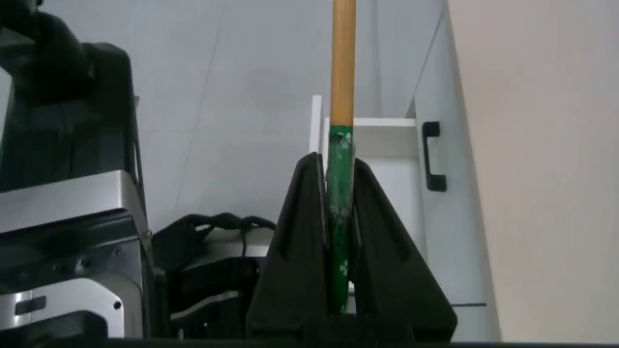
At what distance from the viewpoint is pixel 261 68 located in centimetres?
134.7

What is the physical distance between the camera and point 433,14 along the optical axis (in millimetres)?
465

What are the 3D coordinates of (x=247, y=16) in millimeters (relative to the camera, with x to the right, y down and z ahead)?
(-284, -725, 1484)

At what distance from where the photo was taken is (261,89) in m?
1.30

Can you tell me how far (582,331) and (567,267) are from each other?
0.157ft

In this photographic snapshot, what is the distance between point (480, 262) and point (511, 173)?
8.9cm

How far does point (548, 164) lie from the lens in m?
0.30

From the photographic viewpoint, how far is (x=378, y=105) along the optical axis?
1.18 meters

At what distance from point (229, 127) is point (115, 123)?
0.86 m

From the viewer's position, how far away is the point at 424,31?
520 millimetres

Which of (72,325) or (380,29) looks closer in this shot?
(72,325)

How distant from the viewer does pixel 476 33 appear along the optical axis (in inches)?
14.25

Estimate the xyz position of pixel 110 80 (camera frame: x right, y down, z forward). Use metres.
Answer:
(-0.269, -0.124, 0.431)

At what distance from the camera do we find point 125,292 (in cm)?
33.7

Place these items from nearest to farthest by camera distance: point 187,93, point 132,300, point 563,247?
point 563,247 < point 132,300 < point 187,93

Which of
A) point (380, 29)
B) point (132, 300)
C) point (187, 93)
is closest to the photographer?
point (132, 300)

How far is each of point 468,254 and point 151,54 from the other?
1.59 metres

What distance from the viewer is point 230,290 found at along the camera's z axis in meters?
0.84

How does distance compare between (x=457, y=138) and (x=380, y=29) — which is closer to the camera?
(x=457, y=138)

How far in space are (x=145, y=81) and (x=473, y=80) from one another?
1448mm

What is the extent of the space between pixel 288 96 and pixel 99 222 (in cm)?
99.7

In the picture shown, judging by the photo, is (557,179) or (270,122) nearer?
(557,179)

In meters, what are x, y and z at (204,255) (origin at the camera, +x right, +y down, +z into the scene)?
(-0.277, 0.227, 0.848)
